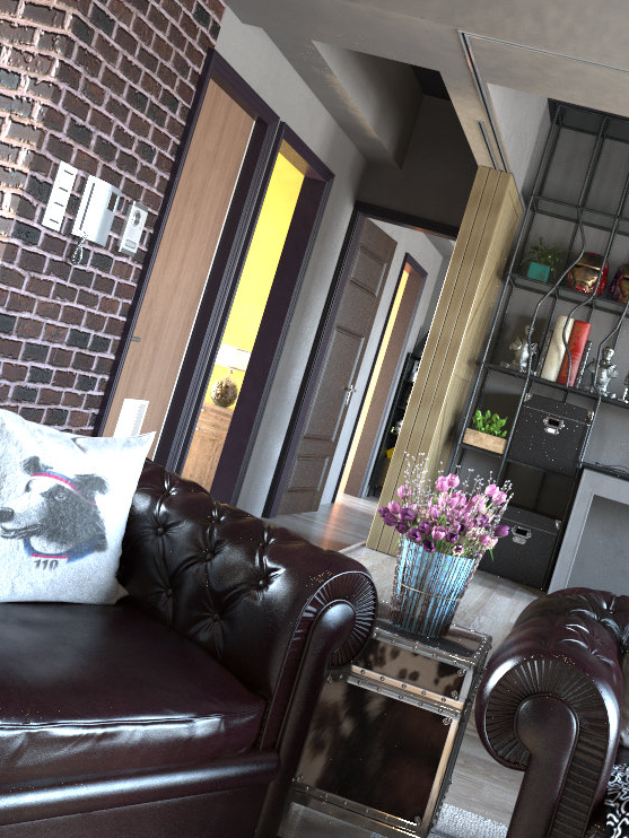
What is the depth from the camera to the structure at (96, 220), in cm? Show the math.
Edge pixels: (102, 180), (77, 265)
Actual size across the view ≈ 37.4 cm
Apparent size = √((102 - 77)² + (265 - 180)²) = 89 px
Focal length ≈ 1000 px
Depth = focal length × actual size / apparent size = 1000 × 37.4 / 89 = 420.2 cm
